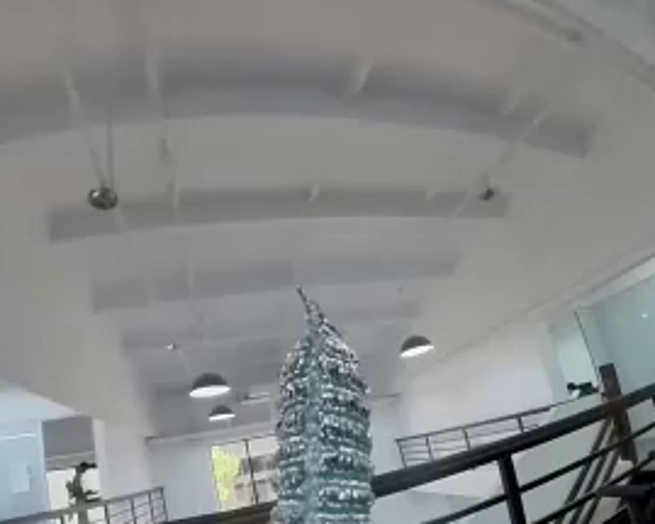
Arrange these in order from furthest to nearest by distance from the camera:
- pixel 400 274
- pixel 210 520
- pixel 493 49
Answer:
pixel 400 274, pixel 493 49, pixel 210 520

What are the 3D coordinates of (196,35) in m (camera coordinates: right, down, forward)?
(-0.864, -1.574, 2.366)

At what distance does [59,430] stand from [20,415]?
67.9 centimetres

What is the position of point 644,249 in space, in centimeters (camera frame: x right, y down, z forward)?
(335.7, -31.3, 330.9)

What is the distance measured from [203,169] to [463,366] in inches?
211.73

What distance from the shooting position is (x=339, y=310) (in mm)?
6230

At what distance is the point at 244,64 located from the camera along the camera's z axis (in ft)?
8.684

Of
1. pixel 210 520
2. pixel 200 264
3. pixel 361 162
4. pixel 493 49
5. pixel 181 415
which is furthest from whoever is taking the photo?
pixel 181 415

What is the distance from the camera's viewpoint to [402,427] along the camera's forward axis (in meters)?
7.935

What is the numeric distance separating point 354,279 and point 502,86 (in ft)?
10.414

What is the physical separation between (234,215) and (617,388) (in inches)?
184.57

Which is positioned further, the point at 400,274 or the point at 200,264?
the point at 400,274

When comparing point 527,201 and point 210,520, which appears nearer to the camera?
point 210,520

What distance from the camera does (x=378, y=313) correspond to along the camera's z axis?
21.641 feet

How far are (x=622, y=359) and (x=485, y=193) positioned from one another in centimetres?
373.1

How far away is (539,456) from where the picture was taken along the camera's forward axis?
2.771 m

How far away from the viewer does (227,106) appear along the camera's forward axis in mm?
2786

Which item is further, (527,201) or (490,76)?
(527,201)

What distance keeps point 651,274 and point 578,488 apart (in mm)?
3284

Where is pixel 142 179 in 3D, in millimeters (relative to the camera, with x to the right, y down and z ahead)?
(-1708, -831, 3313)

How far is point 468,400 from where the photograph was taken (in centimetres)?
607.2

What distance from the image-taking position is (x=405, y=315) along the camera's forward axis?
7029 mm

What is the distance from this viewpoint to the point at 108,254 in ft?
12.896
